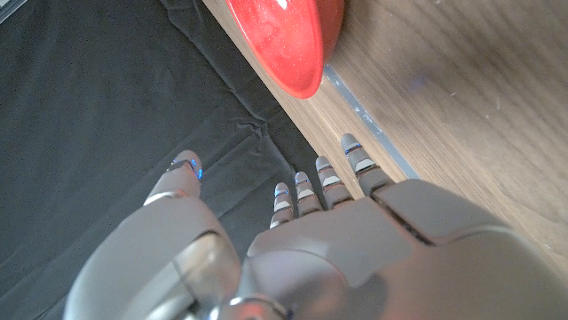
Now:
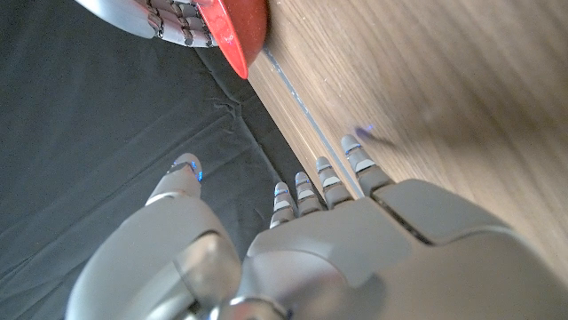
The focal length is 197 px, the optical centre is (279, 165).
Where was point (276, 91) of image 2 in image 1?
[322, 106]
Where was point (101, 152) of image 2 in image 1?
[118, 187]
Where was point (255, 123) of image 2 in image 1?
[284, 141]
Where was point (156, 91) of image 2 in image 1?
[174, 115]
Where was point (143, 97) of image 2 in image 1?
[160, 123]
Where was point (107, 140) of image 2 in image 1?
[124, 174]
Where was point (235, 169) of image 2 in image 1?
[266, 195]
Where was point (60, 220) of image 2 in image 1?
[76, 268]
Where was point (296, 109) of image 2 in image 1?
[356, 128]
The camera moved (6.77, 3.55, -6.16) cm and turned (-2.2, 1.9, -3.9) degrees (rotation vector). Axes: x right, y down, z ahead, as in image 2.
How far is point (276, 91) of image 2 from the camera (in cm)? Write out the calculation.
Match in image 1: (322, 106)
Lens distortion: small, but non-square pixels can throw off triangulation
Depth by eye ≈ 36.6 cm
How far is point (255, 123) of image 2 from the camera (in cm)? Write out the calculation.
Match in image 1: (284, 141)
Lens distortion: small
Corrected for the turn = (284, 141) rotated by (2.2, -1.9, 3.9) degrees = (279, 133)
Disparity in x = 279 - 255 = 24 px
Pixels from centre = 279 - 279 = 0 px
Depth = (focal length × move right - pixels from centre × move ahead) / disparity = (197 × 6.77 - 0 × (-6.16)) / 24 = (1333.69 - 0) / 24 = 1333.69 / 24 = 55.6 cm
